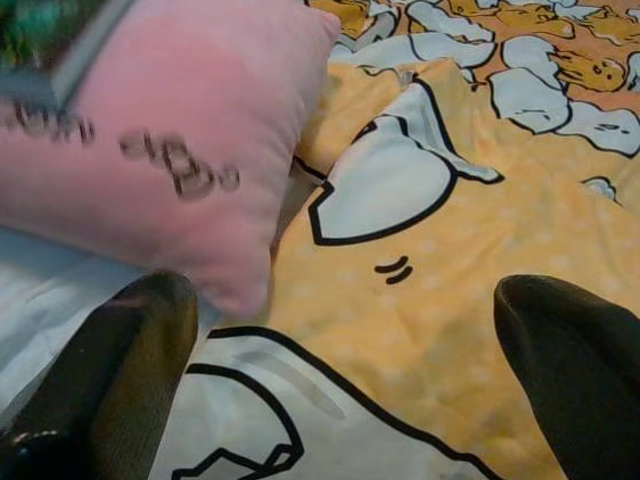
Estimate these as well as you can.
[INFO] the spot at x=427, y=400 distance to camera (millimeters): 268
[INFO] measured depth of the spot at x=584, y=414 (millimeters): 75
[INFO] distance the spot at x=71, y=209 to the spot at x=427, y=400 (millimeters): 222
